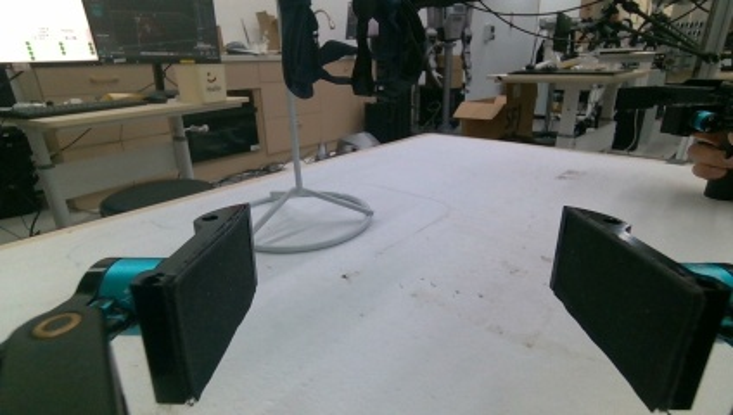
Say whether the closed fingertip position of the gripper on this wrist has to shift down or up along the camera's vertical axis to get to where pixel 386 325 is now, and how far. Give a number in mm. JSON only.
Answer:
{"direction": "down", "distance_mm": 58}

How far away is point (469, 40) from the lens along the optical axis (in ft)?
11.447

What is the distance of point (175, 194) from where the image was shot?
1110 millimetres

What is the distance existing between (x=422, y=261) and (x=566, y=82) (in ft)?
6.172

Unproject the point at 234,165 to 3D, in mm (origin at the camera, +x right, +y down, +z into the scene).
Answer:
(-992, -317, 2807)

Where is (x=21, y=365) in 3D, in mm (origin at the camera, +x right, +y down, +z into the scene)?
(-47, 22, 51)

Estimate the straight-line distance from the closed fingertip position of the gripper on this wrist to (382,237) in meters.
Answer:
0.200

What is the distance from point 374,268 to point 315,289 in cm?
4.6

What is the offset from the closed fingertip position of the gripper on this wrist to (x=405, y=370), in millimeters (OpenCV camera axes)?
(9, 70, 63)

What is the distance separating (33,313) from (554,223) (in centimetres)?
38.3

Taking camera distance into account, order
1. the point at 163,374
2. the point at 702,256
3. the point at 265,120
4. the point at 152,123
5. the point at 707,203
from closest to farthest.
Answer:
the point at 163,374 < the point at 702,256 < the point at 707,203 < the point at 152,123 < the point at 265,120

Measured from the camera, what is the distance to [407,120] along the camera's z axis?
278.7cm

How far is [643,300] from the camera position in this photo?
6.7 centimetres

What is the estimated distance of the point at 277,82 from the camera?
2840mm

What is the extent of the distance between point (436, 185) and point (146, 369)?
335mm

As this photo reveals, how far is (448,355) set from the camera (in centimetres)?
18.6

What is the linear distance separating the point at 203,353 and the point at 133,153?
1968 mm

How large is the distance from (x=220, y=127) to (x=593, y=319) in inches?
112.89

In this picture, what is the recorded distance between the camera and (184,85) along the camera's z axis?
149.2cm

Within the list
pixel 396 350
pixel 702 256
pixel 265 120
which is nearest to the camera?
pixel 396 350

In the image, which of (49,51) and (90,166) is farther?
(90,166)

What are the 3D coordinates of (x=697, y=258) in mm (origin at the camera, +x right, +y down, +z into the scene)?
(238, 37, 268)

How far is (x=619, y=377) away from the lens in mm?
170

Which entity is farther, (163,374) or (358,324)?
(358,324)

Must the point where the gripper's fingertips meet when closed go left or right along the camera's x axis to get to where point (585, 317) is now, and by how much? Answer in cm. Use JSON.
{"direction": "right", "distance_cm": 3.9}

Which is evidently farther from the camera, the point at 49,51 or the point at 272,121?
the point at 272,121

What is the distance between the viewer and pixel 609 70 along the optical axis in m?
1.841
